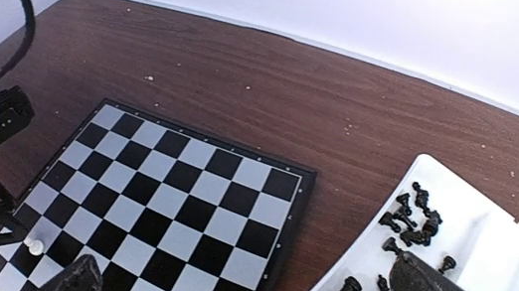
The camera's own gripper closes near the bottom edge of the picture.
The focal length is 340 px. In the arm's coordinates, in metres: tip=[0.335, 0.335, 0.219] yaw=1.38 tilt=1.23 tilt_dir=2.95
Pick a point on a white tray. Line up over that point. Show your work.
White tray: pixel (505, 261)
Where the gripper would land: below the image
Gap right in the image ≈ 0.281 m
Gap up in the image ≈ 0.035 m
Image right, in the arm's axes = (cos(yaw), sin(yaw)) = (cos(1.38), sin(1.38)) = (0.190, 0.982)
Image up, in the arm's axes = (-sin(yaw), cos(yaw)) = (-0.982, 0.190)
Move = gap right × image right + gap up × image up = 0.281 × (0.190, 0.982) + 0.035 × (-0.982, 0.190) = (0.019, 0.283) m
Goal = tip + move = (0.335, 0.335) + (0.019, 0.283) = (0.354, 0.618) m
Distance to move = √(0.019² + 0.283²) = 0.284 m
Lined up before the move (within 0.02 m)? 0.284 ≥ 0.02, so no
